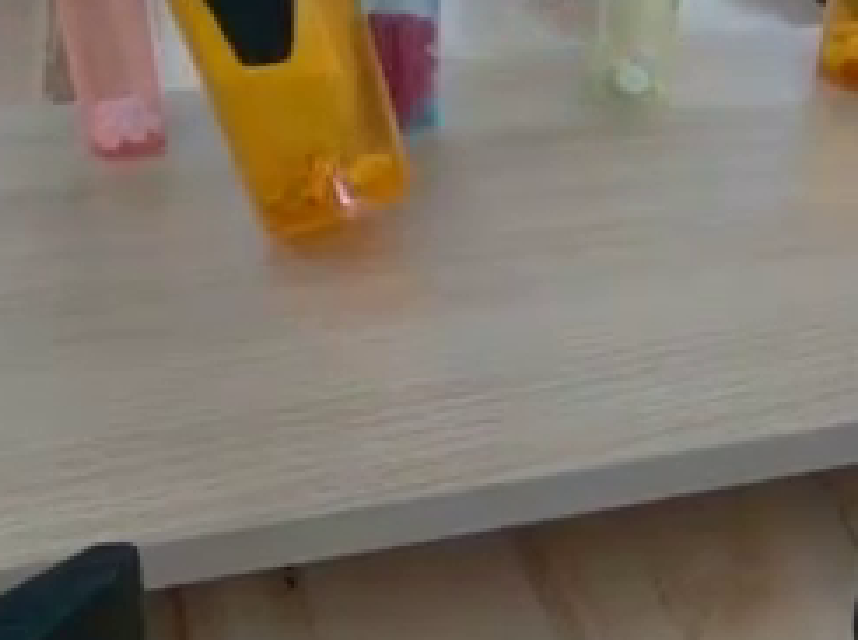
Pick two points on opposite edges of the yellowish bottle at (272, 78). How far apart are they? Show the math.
True size: about 4.0 cm
Opposite edges: (209, 96), (371, 52)
Apparent size = sqrt((371 - 209)^2 + (96 - 52)^2) = 168 px
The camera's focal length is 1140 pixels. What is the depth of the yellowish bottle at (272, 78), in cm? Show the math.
Depth = focal length * true size / apparent size = 1140 * 4.0 / 168 = 27.1 cm
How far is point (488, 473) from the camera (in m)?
0.237
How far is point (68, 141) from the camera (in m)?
0.349
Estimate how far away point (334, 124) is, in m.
0.276
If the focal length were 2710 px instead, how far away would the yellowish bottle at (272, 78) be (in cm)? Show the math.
Depth = focal length * true size / apparent size = 2710 * 4.0 / 168 = 64.5 cm
